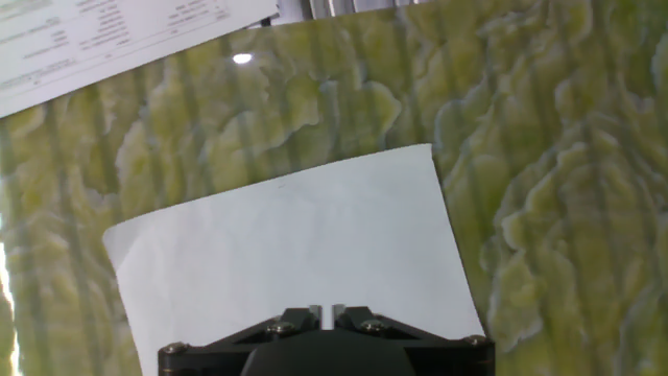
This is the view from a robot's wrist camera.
Operator: Please report the distance between the lens and pixel (70, 150).
Robot: ~410 mm.
Operator: What is the distance between the camera and pixel (97, 230)?
Robot: ~409 mm.
Operator: Is pixel (222, 195) less than 500 mm from the camera? Reply YES or NO.
Robot: YES.
Operator: What's the depth to pixel (185, 26)?
Robot: ~424 mm.
Operator: Guess how far pixel (46, 124) is from the lens.
Robot: ~409 mm.
Operator: I'd like the distance from the camera to pixel (116, 288).
Robot: ~408 mm.
